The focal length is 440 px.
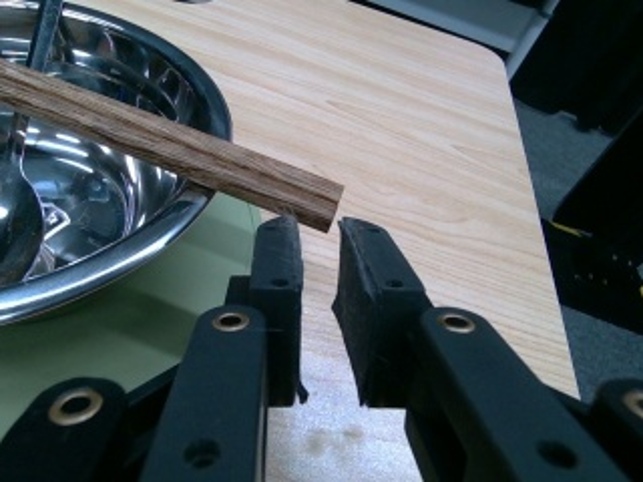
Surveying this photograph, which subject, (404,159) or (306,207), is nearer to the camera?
(306,207)

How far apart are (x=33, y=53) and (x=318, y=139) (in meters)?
0.13

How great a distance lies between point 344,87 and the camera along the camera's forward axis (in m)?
0.27

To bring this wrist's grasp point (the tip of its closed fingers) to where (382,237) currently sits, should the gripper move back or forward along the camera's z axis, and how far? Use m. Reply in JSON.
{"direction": "back", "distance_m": 0.018}

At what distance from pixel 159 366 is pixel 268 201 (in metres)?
0.06

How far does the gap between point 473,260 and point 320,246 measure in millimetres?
70

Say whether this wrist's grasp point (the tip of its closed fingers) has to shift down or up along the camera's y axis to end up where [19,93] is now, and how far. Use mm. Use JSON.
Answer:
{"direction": "up", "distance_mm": 45}

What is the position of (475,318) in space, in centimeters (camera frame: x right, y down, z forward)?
(2.4, 1.2, 7.3)

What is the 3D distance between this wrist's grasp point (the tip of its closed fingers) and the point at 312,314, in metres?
0.05

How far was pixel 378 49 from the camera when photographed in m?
0.32

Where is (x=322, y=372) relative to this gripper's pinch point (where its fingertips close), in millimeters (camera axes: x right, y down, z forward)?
(1, 36, 29)

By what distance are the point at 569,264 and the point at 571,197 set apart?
17.7cm

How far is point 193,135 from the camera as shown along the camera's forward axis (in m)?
0.11

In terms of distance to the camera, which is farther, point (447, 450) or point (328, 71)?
point (328, 71)

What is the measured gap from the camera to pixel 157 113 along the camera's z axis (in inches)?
5.83

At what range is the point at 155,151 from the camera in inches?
4.19

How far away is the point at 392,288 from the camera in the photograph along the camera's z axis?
2.97 inches

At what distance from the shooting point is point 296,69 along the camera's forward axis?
0.27 m

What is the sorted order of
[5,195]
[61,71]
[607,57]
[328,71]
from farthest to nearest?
[607,57], [328,71], [61,71], [5,195]

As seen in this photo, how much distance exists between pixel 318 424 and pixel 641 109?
115.9cm

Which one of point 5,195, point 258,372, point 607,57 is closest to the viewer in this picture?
point 258,372

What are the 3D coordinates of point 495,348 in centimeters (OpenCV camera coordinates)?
(2.5, 1.6, 6.6)

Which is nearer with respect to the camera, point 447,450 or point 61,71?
point 447,450

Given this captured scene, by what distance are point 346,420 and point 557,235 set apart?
1.28m

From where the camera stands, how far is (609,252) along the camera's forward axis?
115.0 cm

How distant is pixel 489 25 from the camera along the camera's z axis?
1576 mm

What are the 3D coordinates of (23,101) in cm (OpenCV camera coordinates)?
(-7.8, -3.6, 10.6)
